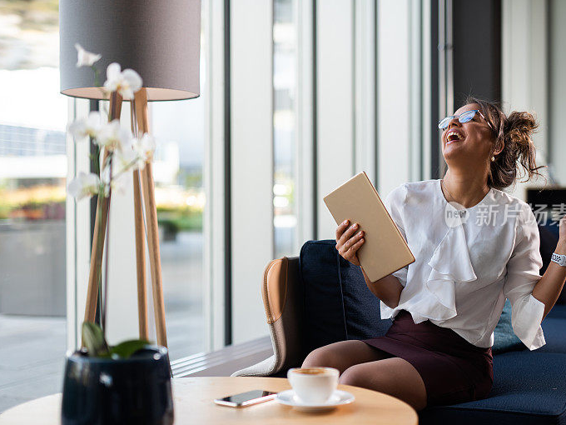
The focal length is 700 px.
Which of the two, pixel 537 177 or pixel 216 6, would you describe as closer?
pixel 537 177

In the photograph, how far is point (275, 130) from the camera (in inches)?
136

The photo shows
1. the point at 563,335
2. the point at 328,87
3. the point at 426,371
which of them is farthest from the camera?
the point at 328,87

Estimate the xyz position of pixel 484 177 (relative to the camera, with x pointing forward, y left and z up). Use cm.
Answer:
(201, -58, 10)

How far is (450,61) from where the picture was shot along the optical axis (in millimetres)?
4903

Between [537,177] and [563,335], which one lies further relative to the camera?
[563,335]

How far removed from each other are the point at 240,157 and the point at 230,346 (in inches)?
32.2

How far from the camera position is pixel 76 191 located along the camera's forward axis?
110 centimetres

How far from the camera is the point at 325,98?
3.86m

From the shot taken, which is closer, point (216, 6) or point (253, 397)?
point (253, 397)

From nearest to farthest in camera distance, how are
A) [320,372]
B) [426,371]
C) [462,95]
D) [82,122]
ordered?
[82,122]
[320,372]
[426,371]
[462,95]

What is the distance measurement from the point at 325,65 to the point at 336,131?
376 mm

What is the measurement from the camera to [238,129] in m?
3.09

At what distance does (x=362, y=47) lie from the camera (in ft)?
14.3

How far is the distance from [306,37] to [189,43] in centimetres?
196

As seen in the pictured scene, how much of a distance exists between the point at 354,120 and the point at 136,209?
8.47ft

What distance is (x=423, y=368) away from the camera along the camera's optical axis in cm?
178

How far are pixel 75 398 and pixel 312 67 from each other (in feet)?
9.46

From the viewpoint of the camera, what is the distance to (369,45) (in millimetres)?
4415

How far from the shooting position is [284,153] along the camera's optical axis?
353 centimetres

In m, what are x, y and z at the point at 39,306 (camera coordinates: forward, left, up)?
(2.24, 0.77, -0.30)

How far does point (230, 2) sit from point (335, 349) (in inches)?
69.1

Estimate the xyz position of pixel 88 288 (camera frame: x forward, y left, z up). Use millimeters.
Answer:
(1603, 440, -172)
